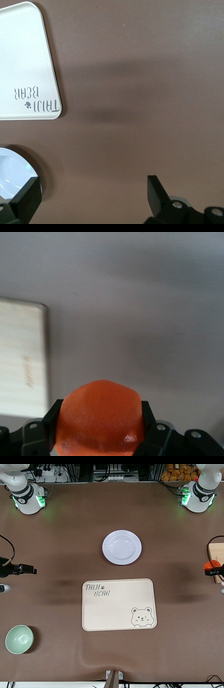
From the camera, how far is the plate at (6, 175)?
I'd estimate 58.1 cm.
From the camera, how far is the surface at (115, 19)?
I'd estimate 34.2 cm.
From the camera, how far is the surface at (79, 155)?
I'd estimate 47.7 cm.
From the camera, how far is the surface at (198, 204)?
I'd estimate 42.0 cm.
From the camera, how far is the surface at (53, 184)?
I'd estimate 54.5 cm.
From the camera, how far is the surface at (211, 186)?
I'd estimate 39.6 cm.
I want to know how far the surface at (42, 138) is from the camera.
49.7 cm or so.
please estimate depth for the surface at (84, 164)
48.2 cm or so.
